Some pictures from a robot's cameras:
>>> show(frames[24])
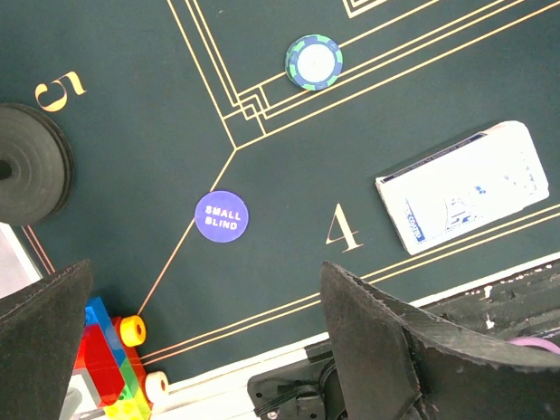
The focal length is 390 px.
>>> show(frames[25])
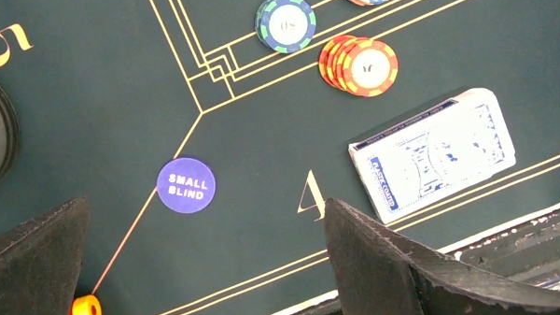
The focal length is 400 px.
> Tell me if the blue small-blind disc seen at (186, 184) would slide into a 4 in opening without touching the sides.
yep
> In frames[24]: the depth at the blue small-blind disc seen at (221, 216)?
It's about 13.6 in away.
